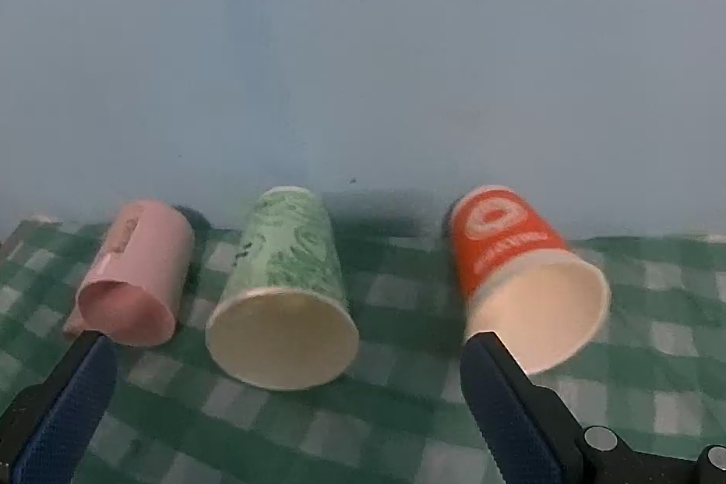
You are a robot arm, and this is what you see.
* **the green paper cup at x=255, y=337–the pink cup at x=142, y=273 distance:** 103 millimeters
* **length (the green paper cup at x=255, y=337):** 120 millimeters
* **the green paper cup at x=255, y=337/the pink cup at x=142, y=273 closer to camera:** The green paper cup
